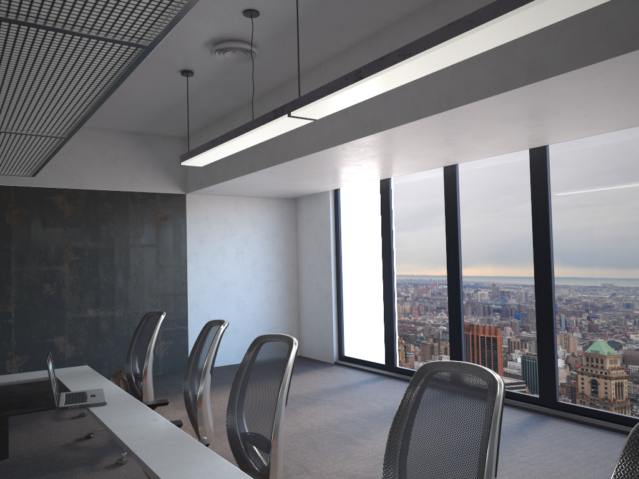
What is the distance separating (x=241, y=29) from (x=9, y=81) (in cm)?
232

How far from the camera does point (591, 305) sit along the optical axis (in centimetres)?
500

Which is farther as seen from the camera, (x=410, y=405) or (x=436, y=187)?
(x=436, y=187)

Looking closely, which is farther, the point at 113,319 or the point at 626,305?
the point at 113,319

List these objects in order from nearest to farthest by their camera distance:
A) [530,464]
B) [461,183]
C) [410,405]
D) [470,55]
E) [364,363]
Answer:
[410,405]
[470,55]
[530,464]
[461,183]
[364,363]

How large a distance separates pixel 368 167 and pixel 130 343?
123 inches

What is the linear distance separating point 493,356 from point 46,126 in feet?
15.7

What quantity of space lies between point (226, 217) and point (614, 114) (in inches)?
221

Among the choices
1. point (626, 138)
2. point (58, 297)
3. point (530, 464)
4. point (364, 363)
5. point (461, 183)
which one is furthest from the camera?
point (364, 363)

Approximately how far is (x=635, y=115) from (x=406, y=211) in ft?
10.6

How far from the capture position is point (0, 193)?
6716 mm

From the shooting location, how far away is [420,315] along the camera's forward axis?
22.3ft

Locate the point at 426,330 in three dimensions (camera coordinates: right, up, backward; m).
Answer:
(1.30, -1.11, -6.72)

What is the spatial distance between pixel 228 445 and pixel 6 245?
405cm

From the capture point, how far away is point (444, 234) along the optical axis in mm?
6473

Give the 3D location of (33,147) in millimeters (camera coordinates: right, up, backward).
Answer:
(-1878, 604, -3632)

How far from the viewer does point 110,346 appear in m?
7.34

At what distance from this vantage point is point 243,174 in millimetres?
6466

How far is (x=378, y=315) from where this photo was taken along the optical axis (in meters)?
7.47

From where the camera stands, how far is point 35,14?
172 centimetres

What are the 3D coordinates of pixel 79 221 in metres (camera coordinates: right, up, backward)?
(-3.12, 0.23, -7.20)

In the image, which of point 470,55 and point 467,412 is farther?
point 470,55

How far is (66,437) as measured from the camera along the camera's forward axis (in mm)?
2525
